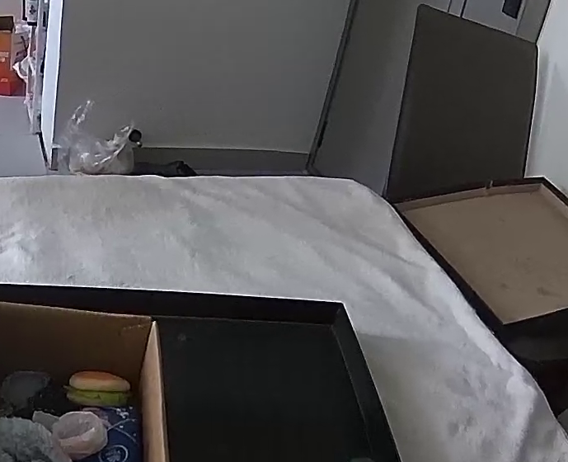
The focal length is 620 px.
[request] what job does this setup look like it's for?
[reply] Probably moving items between the cardboard box and the black tray.
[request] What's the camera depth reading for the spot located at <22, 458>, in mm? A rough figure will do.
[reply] 383
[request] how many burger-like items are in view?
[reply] just one
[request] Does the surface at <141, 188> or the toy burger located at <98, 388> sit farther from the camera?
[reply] surface at <141, 188>
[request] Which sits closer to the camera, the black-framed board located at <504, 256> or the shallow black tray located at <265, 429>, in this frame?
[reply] shallow black tray
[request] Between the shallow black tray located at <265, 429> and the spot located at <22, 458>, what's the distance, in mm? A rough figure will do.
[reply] 251
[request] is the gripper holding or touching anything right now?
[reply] no gripper or held item visible
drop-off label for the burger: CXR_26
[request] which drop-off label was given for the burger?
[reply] CXR_26
